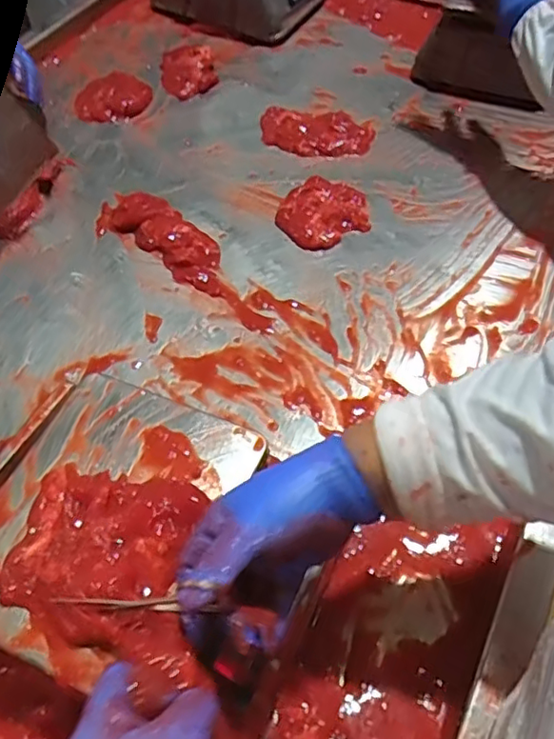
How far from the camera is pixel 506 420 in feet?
1.165

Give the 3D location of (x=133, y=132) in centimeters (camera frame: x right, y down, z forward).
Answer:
(-22.8, -37.7, 93.5)

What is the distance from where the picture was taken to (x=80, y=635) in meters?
0.406

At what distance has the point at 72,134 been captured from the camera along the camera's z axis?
0.931 metres

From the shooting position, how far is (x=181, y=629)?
382mm

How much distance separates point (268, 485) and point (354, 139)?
2.236 feet

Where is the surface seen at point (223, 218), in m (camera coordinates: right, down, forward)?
(-0.076, -0.214, 0.833)

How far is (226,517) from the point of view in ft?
1.304

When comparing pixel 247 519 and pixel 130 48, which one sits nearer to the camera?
pixel 247 519

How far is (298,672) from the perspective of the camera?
48.6 centimetres

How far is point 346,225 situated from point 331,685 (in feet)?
1.851

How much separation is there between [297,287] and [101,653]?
494 millimetres

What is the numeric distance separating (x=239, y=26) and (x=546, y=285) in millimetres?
751

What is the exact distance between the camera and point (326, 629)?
52.5cm

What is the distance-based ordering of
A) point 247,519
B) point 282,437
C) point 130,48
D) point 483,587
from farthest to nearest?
point 130,48
point 282,437
point 483,587
point 247,519

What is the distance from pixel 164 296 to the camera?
77.2 centimetres

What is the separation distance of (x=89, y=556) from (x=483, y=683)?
31.8 centimetres

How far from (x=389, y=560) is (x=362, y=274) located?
37.2 centimetres

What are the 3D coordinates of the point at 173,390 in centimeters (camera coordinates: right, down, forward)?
(-12.1, 2.5, 68.7)

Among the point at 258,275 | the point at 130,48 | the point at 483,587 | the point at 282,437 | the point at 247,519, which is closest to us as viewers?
the point at 247,519

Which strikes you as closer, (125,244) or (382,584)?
(382,584)

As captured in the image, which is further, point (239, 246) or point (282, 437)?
point (239, 246)

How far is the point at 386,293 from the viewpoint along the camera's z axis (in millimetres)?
742
